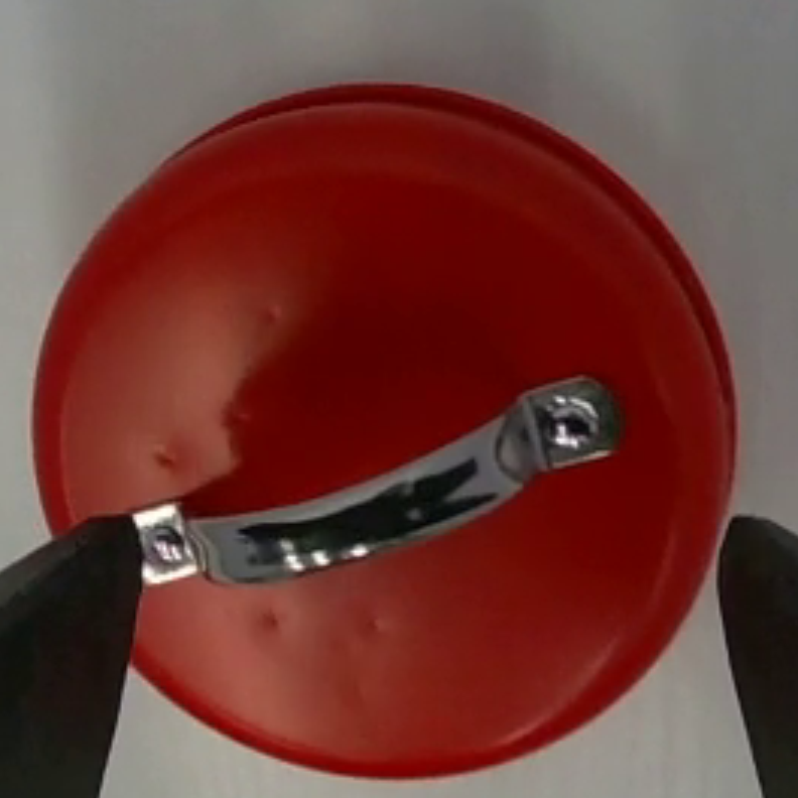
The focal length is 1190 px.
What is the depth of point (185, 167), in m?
0.167
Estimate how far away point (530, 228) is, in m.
0.158
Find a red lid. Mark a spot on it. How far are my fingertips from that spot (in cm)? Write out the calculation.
Where the fingertips would meet: pixel (424, 545), depth ≈ 14.9 cm
Red lid: pixel (361, 264), depth ≈ 16.1 cm
Forward = object depth - fingertip depth = 16.1 - 14.9 = 1.2 cm
Right of the fingertips ≈ -0.9 cm
Down from the fingertips ≈ -3.7 cm
Distance = sqrt(forward^2 + right^2 + down^2) = sqrt(1.2^2 + (-0.9)^2 + (-3.7)^2) = 4.0 cm
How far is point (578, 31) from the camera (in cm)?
17.2
